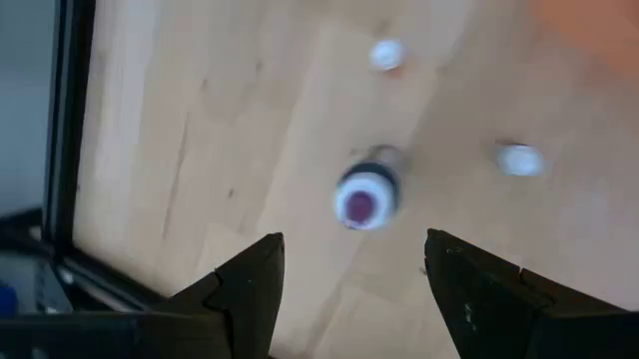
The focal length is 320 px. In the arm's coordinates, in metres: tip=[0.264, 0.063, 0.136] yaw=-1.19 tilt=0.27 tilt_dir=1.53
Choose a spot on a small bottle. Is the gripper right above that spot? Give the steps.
Small bottle: at (366, 193)
Where the gripper would land: (372, 192)
Gap right in the image ~ -0.003 m
Gap up in the image ~ -0.001 m
Image right, in the arm's axes = (cos(yaw), sin(yaw)) = (cos(-1.19), sin(-1.19)) = (0.372, -0.928)
Image up, in the arm's axes = (-sin(yaw), cos(yaw)) = (0.928, 0.372)
Move = gap right * image right + gap up * image up = -0.003 * (0.372, -0.928) + (-0.001) * (0.928, 0.372) = (-0.002, 0.002) m
Goal = tip + move = (0.264, 0.063) + (-0.002, 0.002) = (0.262, 0.065) m
Distance to move = sqrt((-0.002)**2 + 0.002**2) = 0.003 m
Lined up (within 0.02 m)? 0.003 < 0.02, so yes
